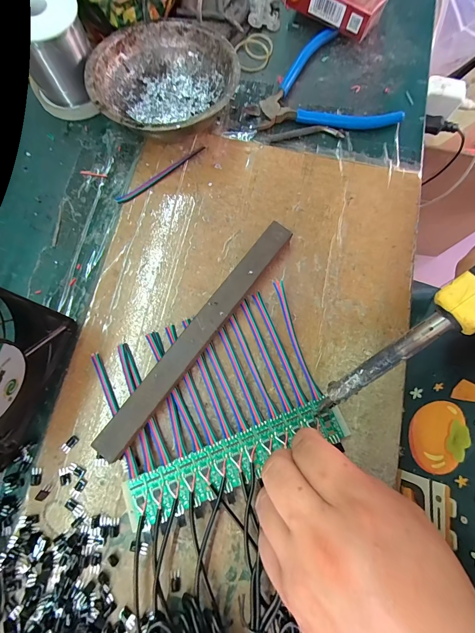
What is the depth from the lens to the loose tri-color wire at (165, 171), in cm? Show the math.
Edges: (117, 203), (204, 149)
Physical span across the line of sight ≈ 9.3 cm
Span in pixels = sqrt((204 - 117)^2 + (203 - 149)^2) = 102 px
Focal length ≈ 300 px
Depth = focal length * physical span / span in pixels = 300 * 9.3 / 102 = 27.4 cm
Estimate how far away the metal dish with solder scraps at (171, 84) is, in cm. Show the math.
Edges: (84, 77), (239, 77)
Physical span across the line of sight ≈ 14.1 cm
Span in pixels = 239 - 84 = 155 px
Depth = focal length * physical span / span in pixels = 300 * 14.1 / 155 = 27.3 cm
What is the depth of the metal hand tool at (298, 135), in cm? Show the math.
Edges: (262, 137), (342, 131)
Physical span across the line of sight ≈ 7.8 cm
Span in pixels = sqrt((342 - 262)^2 + (137 - 131)^2) = 80 px
Depth = focal length * physical span / span in pixels = 300 * 7.8 / 80 = 29.2 cm
